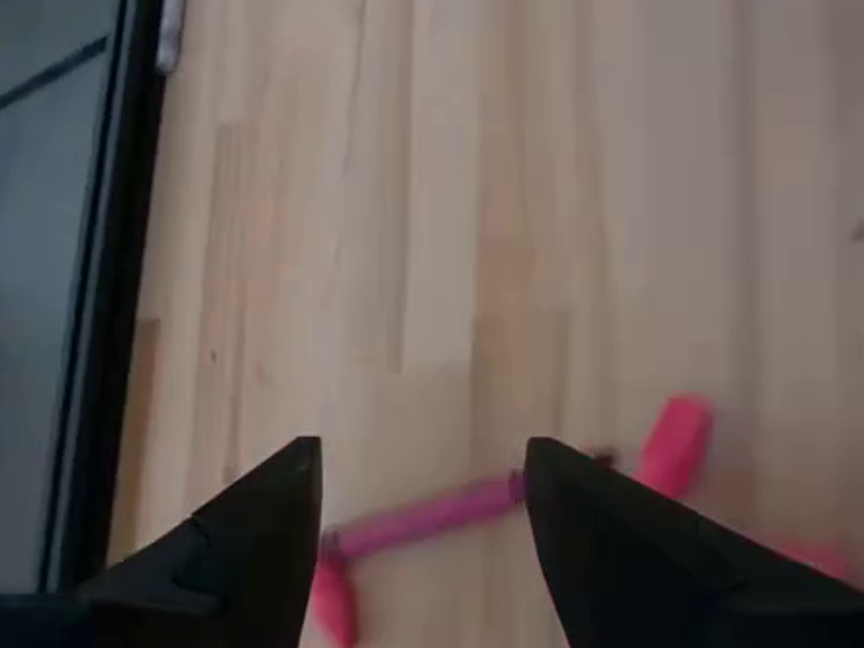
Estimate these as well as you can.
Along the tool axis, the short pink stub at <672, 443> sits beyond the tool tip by 25 millimeters.
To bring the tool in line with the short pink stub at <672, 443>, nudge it right.
